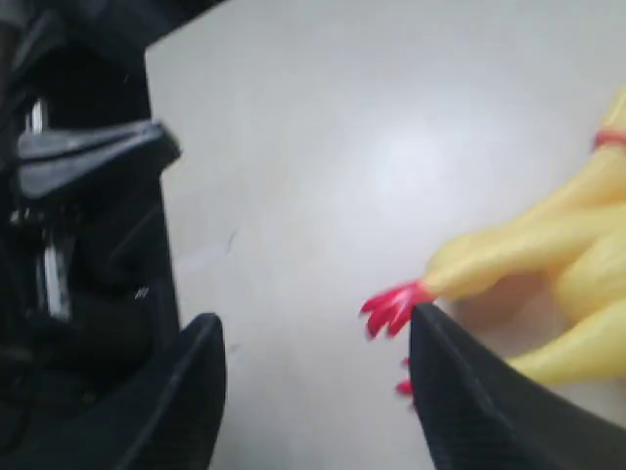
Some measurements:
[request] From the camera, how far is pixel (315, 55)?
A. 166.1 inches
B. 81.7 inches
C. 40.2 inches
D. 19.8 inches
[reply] D
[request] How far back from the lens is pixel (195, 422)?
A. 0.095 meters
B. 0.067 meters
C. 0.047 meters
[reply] A
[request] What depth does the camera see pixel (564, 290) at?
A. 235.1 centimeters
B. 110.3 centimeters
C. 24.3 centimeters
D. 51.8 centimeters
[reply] C
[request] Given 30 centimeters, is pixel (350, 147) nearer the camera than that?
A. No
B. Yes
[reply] A
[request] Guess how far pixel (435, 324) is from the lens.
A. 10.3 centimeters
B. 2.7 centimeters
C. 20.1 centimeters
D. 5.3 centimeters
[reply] A
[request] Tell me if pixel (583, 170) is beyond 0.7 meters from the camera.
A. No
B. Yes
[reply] A
